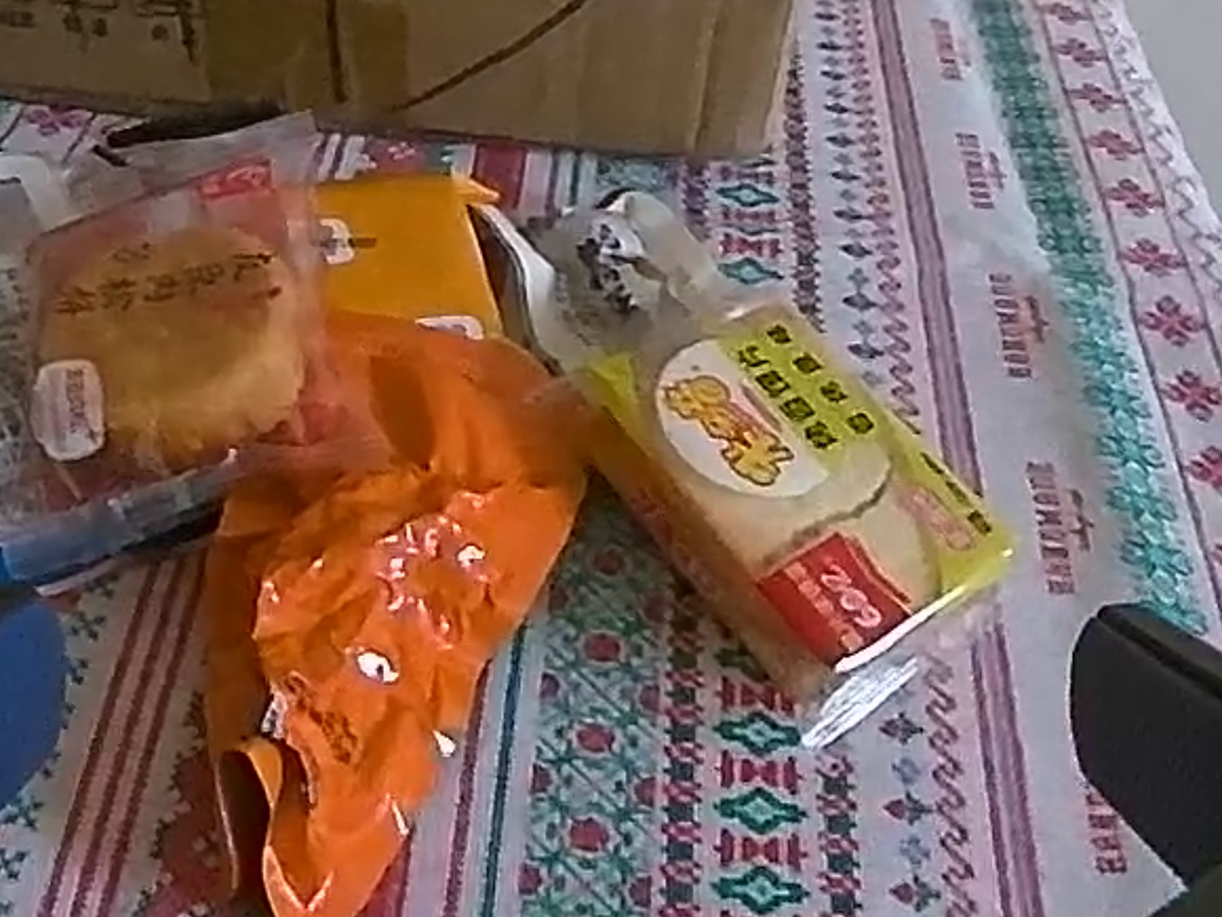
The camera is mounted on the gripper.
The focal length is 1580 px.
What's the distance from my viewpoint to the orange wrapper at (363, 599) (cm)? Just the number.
27.7
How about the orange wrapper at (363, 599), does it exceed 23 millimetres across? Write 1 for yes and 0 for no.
1
